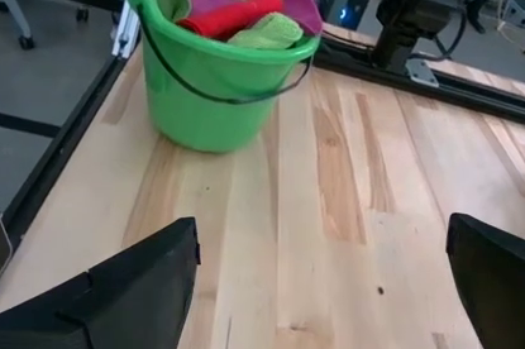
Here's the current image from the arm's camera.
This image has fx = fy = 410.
Measured from the fingertips, the green cloth at pixel 276,32 is 250 millimeters away.
The side offset from the fingertips to the green bucket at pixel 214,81 works out to 74 millimeters left.
Counting only the direction the gripper points, the green bucket is ahead of the jaw tips by 232 millimeters.
